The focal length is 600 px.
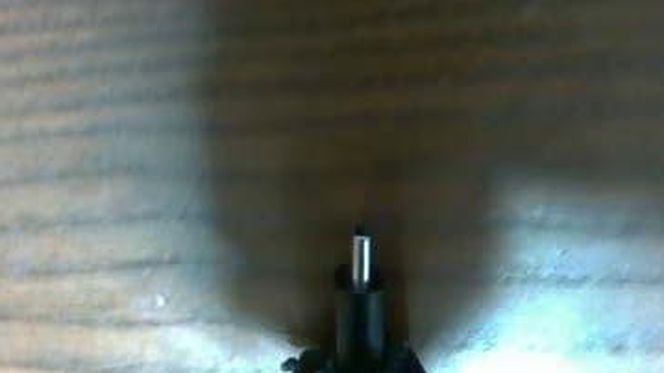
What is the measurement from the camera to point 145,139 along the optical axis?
3.45 inches

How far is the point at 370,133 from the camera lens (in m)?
0.08

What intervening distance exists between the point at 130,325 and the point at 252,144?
41 millimetres

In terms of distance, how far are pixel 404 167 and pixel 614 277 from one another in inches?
1.36

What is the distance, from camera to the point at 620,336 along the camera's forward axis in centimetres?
8.9

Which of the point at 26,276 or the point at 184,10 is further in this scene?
the point at 26,276

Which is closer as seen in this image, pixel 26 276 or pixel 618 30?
pixel 618 30

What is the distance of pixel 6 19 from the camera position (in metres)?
0.08

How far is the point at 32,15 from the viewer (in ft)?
0.27

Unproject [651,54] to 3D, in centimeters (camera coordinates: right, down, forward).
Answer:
(4.0, -1.6, 7.3)

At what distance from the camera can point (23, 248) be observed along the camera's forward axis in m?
0.10

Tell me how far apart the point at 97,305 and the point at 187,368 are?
0.061 feet

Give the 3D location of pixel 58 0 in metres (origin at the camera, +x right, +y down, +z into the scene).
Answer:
(-0.037, -0.025, 0.081)

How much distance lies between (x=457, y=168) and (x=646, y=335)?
3.9 cm

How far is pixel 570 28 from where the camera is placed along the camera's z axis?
7.3cm

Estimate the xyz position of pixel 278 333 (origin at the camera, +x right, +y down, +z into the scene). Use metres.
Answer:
(-0.009, 0.024, 0.098)

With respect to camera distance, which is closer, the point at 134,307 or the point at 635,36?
the point at 635,36

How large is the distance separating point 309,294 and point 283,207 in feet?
0.05

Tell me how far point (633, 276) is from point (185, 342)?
0.07 metres

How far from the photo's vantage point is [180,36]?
0.265 feet

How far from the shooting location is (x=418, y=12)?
0.07 metres
